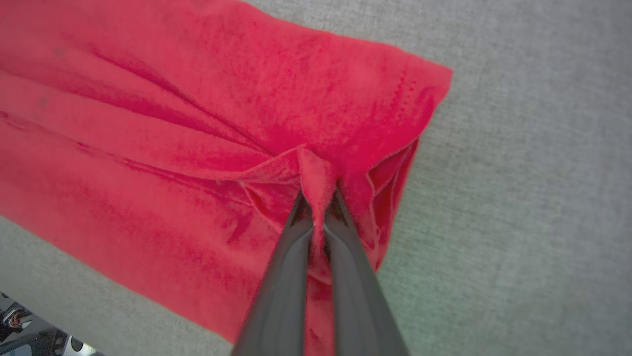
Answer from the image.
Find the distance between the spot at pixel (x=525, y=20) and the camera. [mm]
approx. 98 mm
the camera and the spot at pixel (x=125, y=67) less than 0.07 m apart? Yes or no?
no
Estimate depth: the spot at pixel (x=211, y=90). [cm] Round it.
approx. 10 cm
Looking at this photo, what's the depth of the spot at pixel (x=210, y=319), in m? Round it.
approx. 0.10 m
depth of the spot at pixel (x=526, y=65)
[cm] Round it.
approx. 10 cm
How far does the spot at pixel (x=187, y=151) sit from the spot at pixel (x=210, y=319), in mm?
approx. 75 mm
